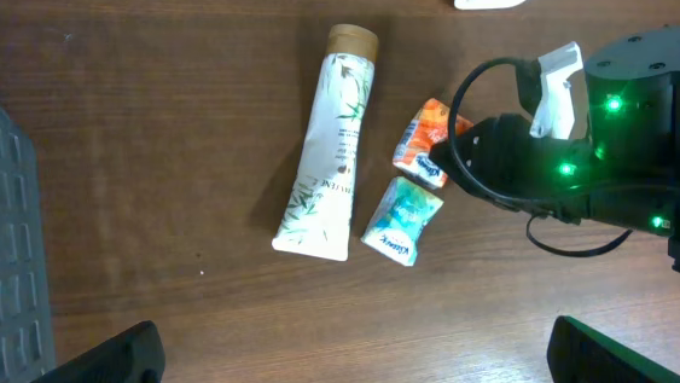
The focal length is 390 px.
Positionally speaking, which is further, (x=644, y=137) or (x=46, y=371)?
(x=46, y=371)

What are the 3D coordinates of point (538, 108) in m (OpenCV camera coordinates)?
(0.161, -0.068, 0.312)

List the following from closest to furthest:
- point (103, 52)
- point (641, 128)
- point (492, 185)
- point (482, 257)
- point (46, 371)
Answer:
1. point (641, 128)
2. point (492, 185)
3. point (46, 371)
4. point (103, 52)
5. point (482, 257)

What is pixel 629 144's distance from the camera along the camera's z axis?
0.691 ft

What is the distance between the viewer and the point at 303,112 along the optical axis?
39.0 centimetres

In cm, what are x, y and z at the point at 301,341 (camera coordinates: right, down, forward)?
(-3.7, 14.3, 37.2)

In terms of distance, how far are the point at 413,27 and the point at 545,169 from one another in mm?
223

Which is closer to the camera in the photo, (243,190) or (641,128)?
(641,128)

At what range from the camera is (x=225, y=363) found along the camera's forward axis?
35.9cm

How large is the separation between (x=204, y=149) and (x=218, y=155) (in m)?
0.013

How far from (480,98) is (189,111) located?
0.979 ft

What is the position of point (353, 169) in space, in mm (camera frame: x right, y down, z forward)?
(12, -19, 354)

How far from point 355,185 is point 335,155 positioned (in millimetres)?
54

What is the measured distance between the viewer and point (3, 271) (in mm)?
270

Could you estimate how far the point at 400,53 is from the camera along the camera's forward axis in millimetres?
412

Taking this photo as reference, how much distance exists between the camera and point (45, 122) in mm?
351

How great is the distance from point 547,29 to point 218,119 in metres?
0.381

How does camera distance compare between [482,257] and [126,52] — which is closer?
[126,52]

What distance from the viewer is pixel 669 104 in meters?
0.187

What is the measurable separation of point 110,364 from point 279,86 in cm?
33.9

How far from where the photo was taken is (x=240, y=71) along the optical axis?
1.257 feet

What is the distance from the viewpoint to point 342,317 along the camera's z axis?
38.0 cm

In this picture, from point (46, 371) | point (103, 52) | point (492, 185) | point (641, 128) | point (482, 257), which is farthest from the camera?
point (482, 257)
